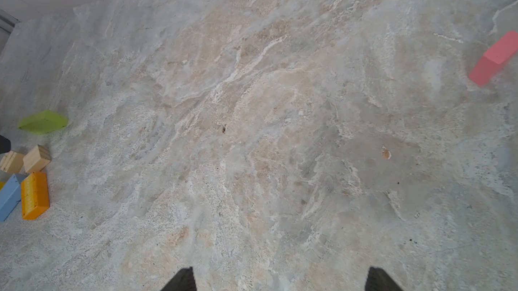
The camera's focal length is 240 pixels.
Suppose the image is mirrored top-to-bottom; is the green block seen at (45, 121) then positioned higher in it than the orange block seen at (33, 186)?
no
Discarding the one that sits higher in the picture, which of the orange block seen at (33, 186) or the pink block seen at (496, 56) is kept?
the orange block
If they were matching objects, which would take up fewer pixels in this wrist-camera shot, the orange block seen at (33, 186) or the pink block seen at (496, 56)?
the orange block
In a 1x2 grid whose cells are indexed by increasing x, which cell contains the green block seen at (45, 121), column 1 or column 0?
column 0
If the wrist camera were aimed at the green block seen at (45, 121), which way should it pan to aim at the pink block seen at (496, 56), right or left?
right
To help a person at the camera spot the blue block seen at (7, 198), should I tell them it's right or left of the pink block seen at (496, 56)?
left
